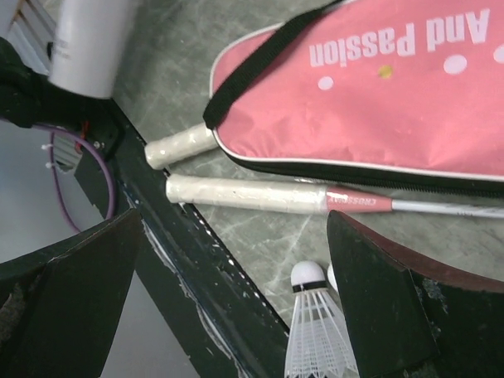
Operator: Up or down: where is the pink racket bag at pixel (374,89) in the image relative to the white cylindrical tube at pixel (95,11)?
Robot: down
Operator: If the white shuttlecock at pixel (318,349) stays put, which way does the white cylindrical tube go to reach it, right or left?
Robot: right
Operator: In the image, to move the white cylindrical tube to the white shuttlecock, is the direction down or up?
Robot: down
Operator: Looking at the pink racket bag at pixel (374,89), would the white cylindrical tube have to come closer to the camera or go farther from it to end up there?
Robot: closer
Operator: The pink racket bag at pixel (374,89) doesn't move. Which way, right or left, does the white cylindrical tube need to travel in the image to reach it?
Robot: right
Operator: Tell me: is the white cylindrical tube closer to or farther from the camera than the white shuttlecock?
Robot: farther
